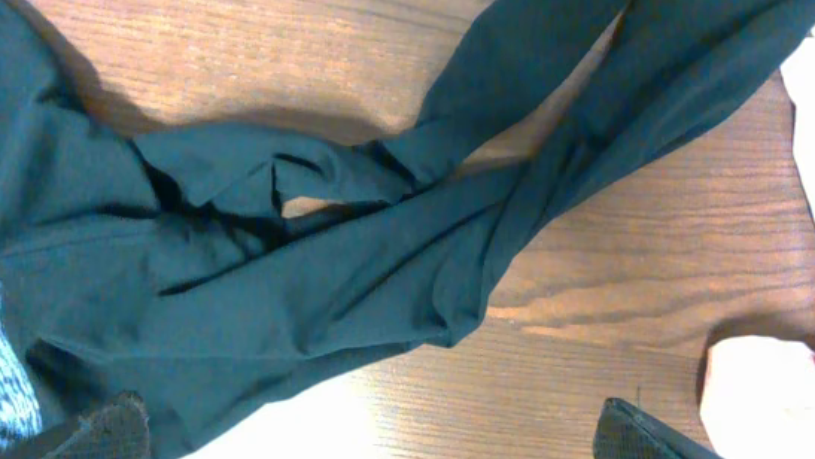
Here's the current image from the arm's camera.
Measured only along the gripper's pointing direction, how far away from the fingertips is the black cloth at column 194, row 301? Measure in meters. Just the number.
0.174

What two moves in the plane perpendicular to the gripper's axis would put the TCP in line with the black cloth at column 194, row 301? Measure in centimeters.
left: 10.5 and down: 7.0

